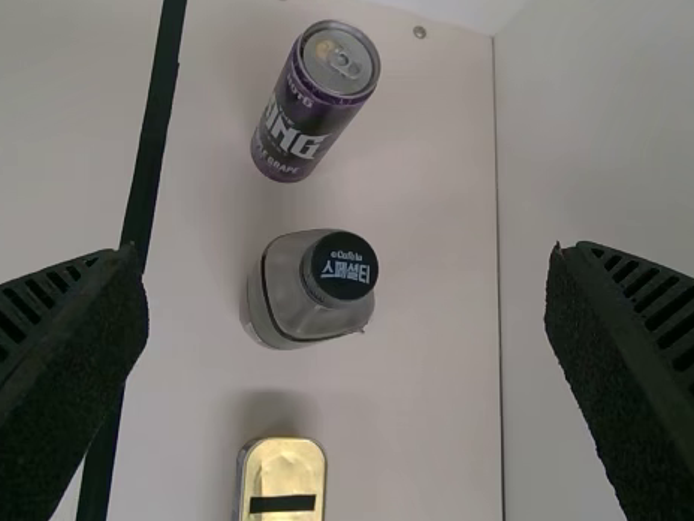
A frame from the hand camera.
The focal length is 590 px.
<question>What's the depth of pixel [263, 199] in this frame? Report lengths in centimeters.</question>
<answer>I'd estimate 48.1 centimeters.</answer>
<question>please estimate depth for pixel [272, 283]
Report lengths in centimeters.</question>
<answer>Roughly 34.6 centimeters.</answer>
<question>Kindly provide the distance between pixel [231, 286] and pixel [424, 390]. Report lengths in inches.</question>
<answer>About 7.0 inches, straight-line.</answer>
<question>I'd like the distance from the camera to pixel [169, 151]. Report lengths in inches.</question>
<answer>Somewhere near 18.3 inches.</answer>
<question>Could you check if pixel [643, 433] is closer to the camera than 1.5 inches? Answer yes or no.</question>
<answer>no</answer>
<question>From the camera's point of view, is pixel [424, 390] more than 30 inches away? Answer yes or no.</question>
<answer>no</answer>
